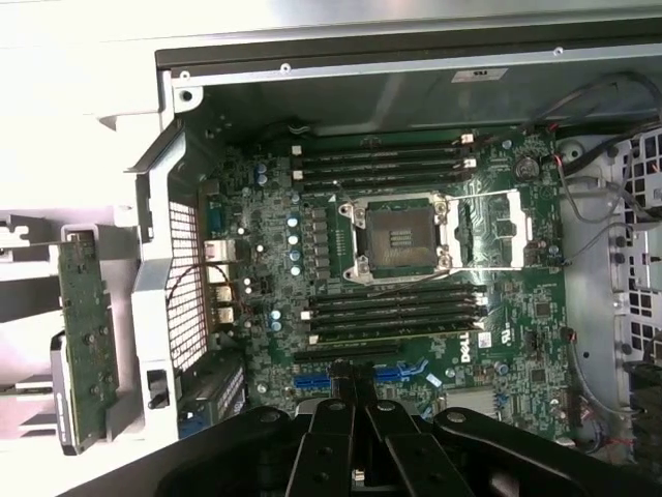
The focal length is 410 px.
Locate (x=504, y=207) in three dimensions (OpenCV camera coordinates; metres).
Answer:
(0.151, -0.040, 0.351)

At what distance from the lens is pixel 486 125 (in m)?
0.345

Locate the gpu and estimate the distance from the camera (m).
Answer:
(85,341), 0.304 m

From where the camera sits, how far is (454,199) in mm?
338

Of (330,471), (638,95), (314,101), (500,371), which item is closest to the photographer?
(330,471)

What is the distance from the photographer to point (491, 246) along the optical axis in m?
0.352

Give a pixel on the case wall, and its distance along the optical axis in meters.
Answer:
(161, 280), 0.205 meters

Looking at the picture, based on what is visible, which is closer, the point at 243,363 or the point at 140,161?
the point at 140,161

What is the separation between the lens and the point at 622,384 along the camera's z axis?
371mm

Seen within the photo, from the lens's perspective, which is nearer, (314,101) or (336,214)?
(314,101)

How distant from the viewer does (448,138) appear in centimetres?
34.7

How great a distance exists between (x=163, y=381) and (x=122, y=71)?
6.08 inches

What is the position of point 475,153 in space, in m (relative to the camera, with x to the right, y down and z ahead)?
(0.122, -0.084, 0.341)

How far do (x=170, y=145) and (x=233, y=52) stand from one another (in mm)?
58

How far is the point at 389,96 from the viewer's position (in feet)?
0.860

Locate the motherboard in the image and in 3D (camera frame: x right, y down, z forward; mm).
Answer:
(259,237), at (-60, -14, 349)

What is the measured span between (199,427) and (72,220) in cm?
23.8

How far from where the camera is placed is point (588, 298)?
1.205 feet

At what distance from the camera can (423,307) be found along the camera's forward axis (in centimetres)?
35.1

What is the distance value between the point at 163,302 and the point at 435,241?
0.756 feet
